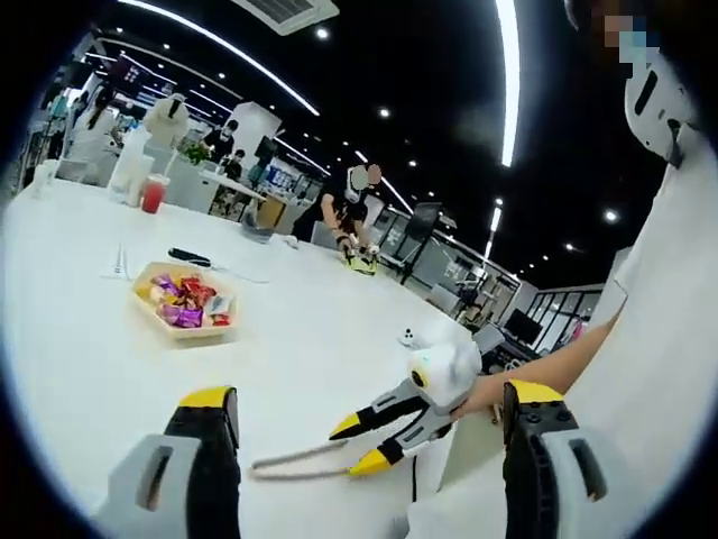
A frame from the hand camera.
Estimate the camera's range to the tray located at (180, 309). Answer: 0.275 metres
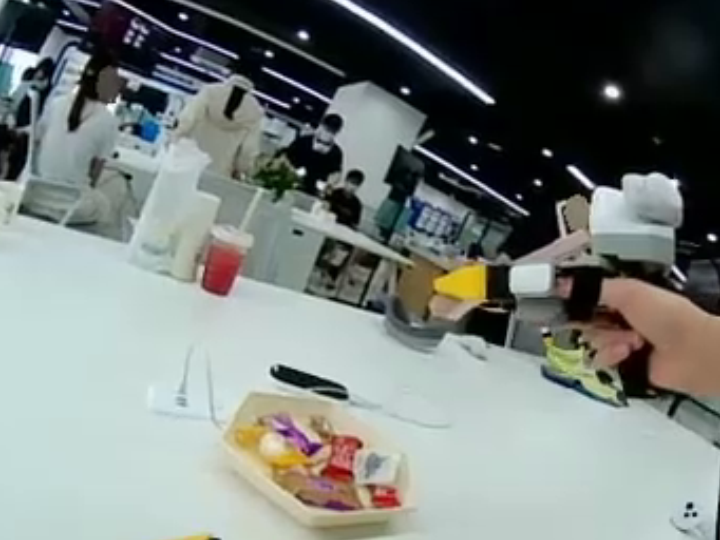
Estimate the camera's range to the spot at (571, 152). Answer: 4.901 metres
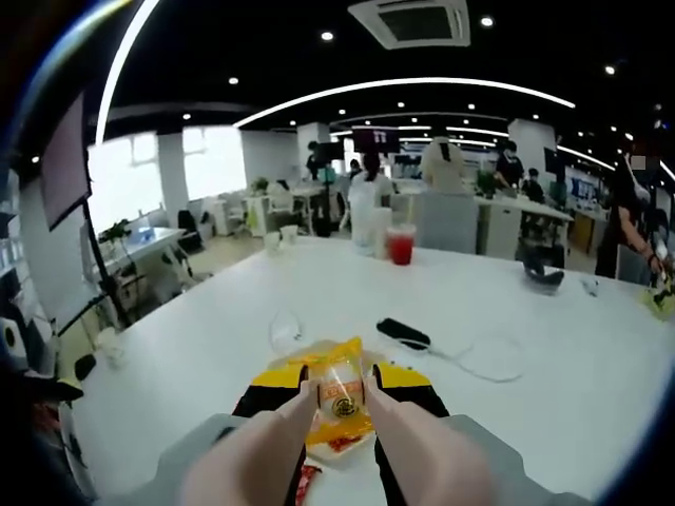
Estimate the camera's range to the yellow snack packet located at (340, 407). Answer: 0.097 metres
